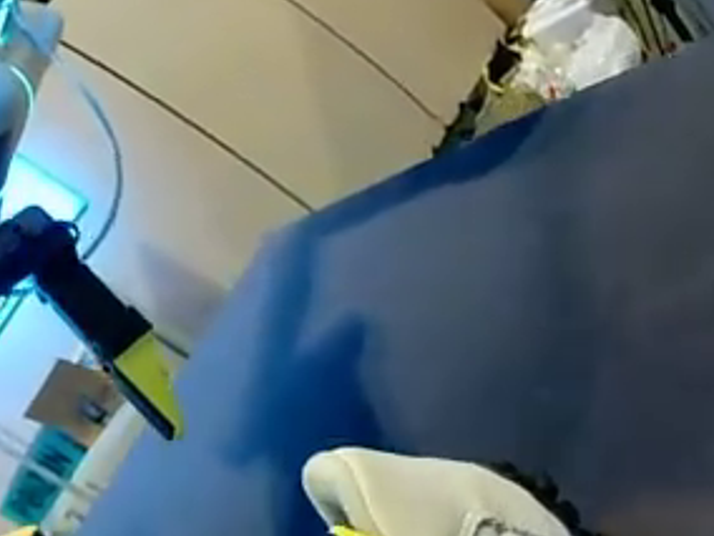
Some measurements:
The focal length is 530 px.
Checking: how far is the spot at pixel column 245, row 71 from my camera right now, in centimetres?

219.8 cm

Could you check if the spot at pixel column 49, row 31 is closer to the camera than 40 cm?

no

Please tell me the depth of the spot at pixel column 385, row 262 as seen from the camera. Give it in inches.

19.7 in

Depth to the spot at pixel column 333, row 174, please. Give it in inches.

93.7 in

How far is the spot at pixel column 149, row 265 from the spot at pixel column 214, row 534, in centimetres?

177.4 cm

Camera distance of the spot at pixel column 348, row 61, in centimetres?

241.8 cm

